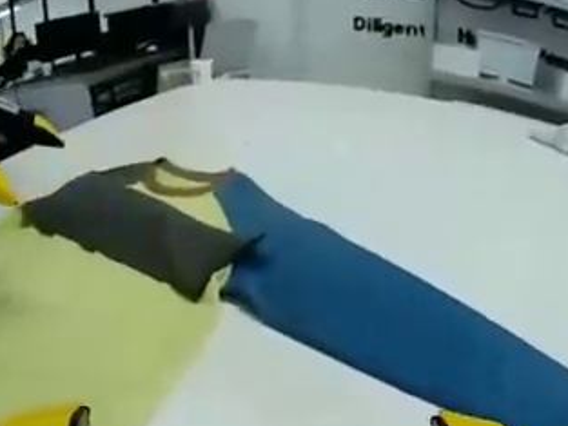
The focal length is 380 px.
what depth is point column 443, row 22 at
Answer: Close to 221.6 centimeters.
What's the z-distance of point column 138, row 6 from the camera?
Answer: It's 351.1 centimeters away.
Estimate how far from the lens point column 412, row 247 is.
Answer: It's about 37.2 centimeters away.
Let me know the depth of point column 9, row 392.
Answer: Around 20.3 centimeters.
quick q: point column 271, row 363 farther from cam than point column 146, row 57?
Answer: no
